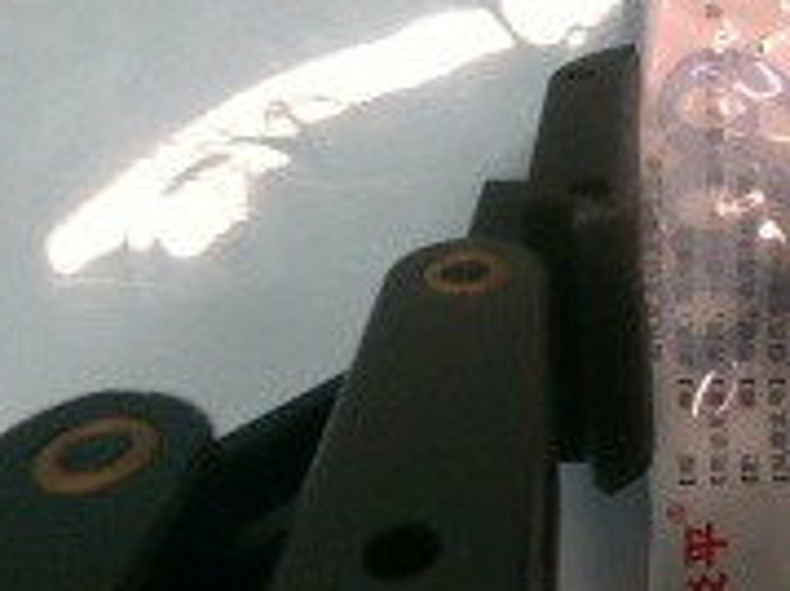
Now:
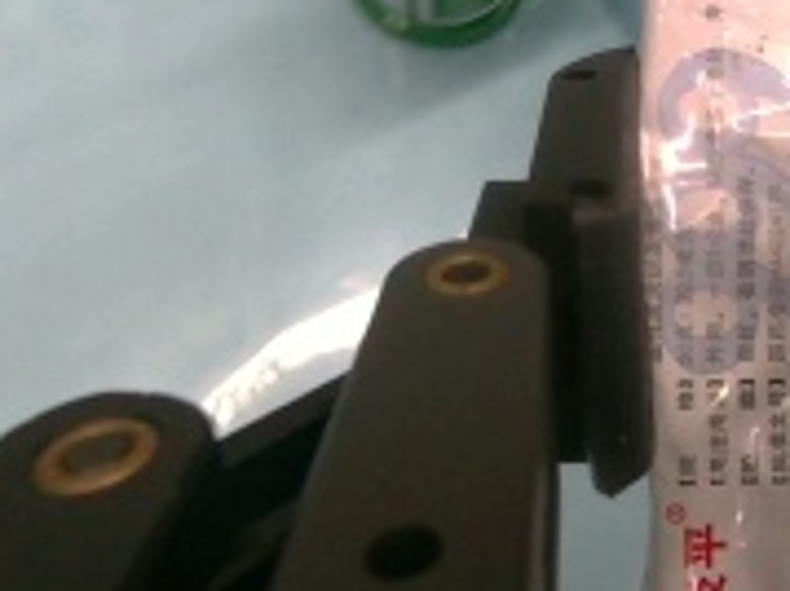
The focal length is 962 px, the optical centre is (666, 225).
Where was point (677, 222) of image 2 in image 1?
moved
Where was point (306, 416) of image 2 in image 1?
on the gripper
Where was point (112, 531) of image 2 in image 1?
on the gripper
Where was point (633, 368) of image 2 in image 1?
on the gripper
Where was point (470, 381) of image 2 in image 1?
on the gripper
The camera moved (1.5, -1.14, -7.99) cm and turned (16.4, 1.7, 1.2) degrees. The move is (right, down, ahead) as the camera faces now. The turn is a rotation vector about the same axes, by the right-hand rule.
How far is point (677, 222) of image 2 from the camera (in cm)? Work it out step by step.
In image 1: it moved, so can't triangulate
Depth ≈ 9.4 cm
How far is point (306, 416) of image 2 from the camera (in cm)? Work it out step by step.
In image 1: it moves with the camera, so can't triangulate
Depth ≈ 7.3 cm
